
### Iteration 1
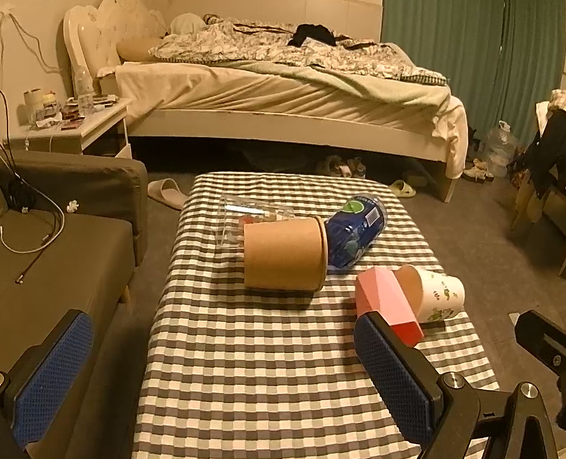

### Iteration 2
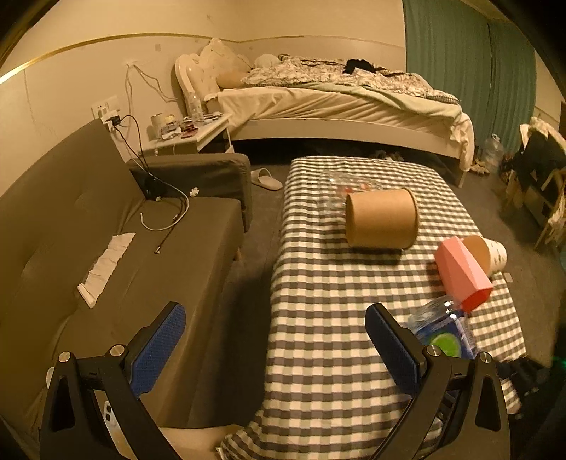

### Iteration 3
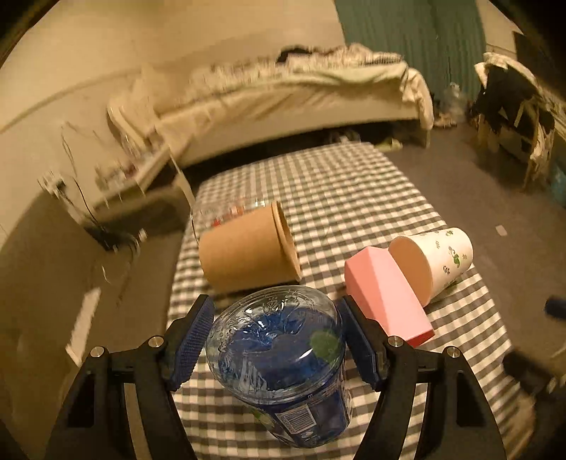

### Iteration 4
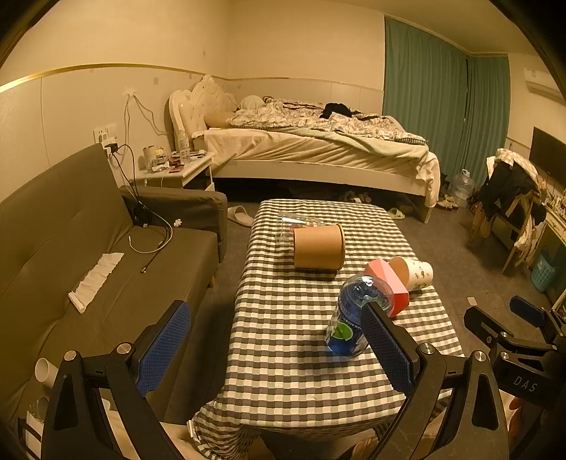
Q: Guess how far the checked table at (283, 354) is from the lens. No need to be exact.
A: Roughly 28 cm.
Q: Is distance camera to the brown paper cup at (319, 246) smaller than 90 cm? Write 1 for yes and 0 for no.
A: 1
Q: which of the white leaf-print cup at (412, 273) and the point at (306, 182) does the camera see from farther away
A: That's the point at (306, 182).
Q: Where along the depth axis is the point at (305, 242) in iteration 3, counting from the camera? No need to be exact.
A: Its depth is about 28 cm.
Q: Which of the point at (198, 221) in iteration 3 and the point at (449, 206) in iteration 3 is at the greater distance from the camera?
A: The point at (449, 206) in iteration 3 is deeper.
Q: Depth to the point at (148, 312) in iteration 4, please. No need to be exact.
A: 54 cm.
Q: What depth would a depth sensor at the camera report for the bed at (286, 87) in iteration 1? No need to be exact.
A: 135 cm, roughly.
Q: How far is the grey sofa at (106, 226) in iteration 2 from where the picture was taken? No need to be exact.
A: About 64 cm.
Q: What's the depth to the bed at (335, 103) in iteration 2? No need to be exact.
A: Approximately 110 cm.
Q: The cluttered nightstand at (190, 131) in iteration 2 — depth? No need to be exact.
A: I'd estimate 95 cm.
